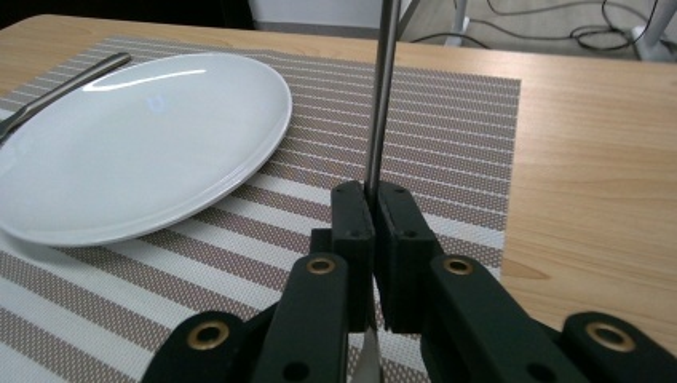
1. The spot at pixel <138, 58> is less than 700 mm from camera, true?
yes
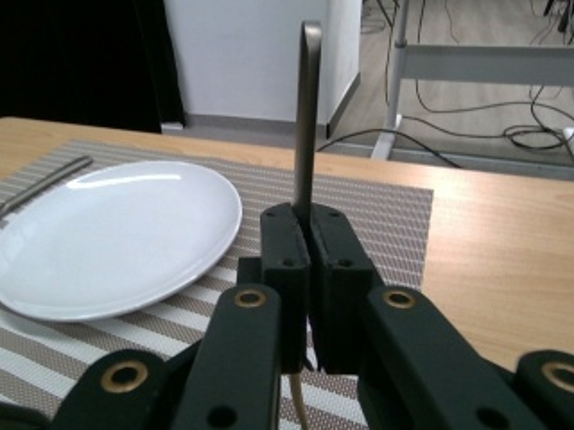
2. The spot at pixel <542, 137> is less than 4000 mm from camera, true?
yes
